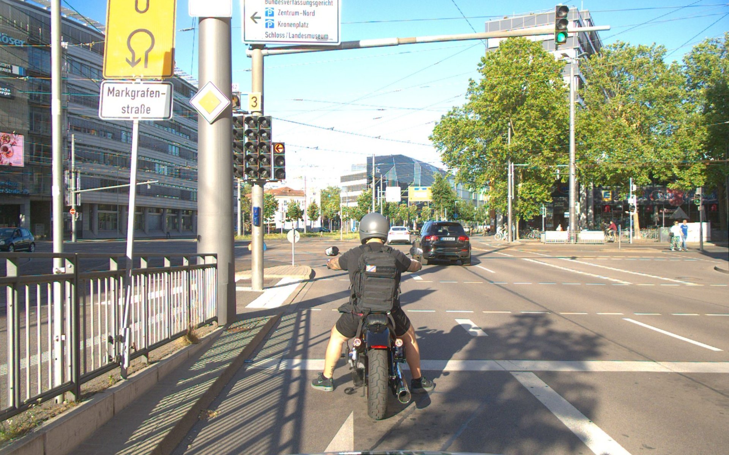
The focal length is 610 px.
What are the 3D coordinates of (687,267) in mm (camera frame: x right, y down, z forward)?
(12187, 1596, 23580)

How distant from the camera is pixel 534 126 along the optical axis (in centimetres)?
6268

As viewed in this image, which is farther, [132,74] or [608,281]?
[608,281]

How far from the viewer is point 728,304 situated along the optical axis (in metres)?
12.7

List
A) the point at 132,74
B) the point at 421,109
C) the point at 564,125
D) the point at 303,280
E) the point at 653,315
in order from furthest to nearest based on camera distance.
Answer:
the point at 564,125 → the point at 421,109 → the point at 303,280 → the point at 653,315 → the point at 132,74

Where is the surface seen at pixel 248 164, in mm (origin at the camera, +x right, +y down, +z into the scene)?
(-2760, -1271, 13862)

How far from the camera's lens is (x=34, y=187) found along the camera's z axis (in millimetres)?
68802

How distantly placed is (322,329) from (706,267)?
19.9m

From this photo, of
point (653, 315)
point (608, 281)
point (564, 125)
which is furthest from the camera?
point (564, 125)

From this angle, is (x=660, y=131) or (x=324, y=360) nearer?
(x=324, y=360)

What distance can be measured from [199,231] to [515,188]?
109 feet

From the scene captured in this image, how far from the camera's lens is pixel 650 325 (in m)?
9.72

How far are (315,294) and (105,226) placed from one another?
74.0 meters

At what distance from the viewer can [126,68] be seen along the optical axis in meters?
5.21

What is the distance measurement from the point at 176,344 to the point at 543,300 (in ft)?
27.5

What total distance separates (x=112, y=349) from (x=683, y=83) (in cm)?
6962

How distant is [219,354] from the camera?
6.71 meters

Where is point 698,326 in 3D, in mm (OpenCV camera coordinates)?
(5207, 1551, 9719)

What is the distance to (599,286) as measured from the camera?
16.2m

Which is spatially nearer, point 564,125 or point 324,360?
point 324,360

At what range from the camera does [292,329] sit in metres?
8.91

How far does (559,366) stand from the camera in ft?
22.4

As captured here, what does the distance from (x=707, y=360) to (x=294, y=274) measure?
1155cm
